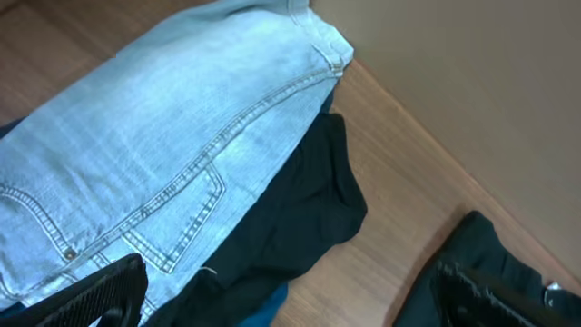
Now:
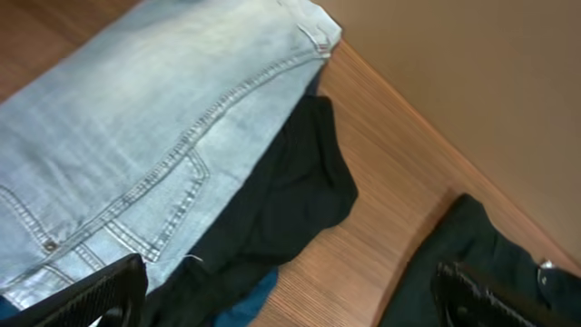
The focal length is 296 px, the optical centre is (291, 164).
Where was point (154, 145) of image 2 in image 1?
[174, 159]
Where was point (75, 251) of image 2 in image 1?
[93, 259]
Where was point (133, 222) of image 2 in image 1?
[150, 232]
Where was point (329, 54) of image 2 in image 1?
[341, 73]
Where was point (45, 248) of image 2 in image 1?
[65, 256]
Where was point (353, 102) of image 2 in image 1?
[364, 119]
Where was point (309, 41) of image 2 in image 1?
[323, 60]
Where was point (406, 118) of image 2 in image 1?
[414, 137]
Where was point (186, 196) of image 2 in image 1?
[202, 209]
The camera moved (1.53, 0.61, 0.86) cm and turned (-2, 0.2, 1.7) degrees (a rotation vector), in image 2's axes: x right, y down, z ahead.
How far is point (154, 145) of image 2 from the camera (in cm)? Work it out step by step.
In image 1: (174, 159)
Lens distortion: small
Without the rotation = (174, 159) rotated by (2, -0.2, -1.7) degrees = (172, 152)
Disparity in x = 172 − 154 = 18 px
Pixels from centre = 172 − 291 = -119 px
Depth = (focal length × move right − pixels from centre × move ahead) / disparity = (296 × 1.53 − (-119) × 0.86) / 18 = (452.88 − (-102.34)) / 18 = 555.22 / 18 = 30.8 cm
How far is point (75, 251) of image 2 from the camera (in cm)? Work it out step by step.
In image 1: (93, 259)
Lens distortion: small
Without the rotation = (93, 259) rotated by (2, -0.2, -1.7) degrees = (96, 254)
Disparity in x = 96 − 75 = 21 px
Pixels from centre = 96 − 291 = -195 px
Depth = (focal length × move right − pixels from centre × move ahead) / disparity = (296 × 1.53 − (-195) × 0.86) / 21 = (452.88 − (-167.7)) / 21 = 620.58 / 21 = 29.6 cm
